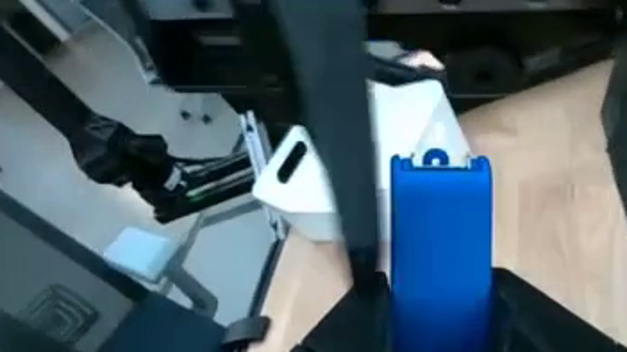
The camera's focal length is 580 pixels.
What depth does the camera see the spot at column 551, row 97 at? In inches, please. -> I'd say 21.6in.
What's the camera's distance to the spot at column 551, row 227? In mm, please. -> It's about 438mm away.
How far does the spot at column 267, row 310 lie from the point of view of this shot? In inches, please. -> Somewhere near 23.3in.
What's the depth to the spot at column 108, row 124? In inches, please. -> 32.1in from the camera.
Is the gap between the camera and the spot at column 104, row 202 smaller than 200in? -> yes
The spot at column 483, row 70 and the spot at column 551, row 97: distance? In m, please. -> Somewhere around 0.443m.
